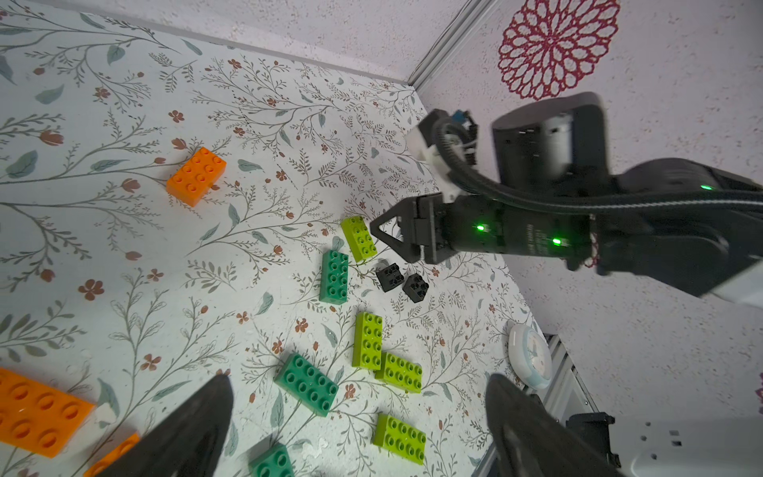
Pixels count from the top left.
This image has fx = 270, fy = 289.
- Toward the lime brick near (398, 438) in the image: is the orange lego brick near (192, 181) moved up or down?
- Down
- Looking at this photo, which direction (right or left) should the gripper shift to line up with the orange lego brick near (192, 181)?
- Left
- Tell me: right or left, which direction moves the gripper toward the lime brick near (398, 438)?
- Right
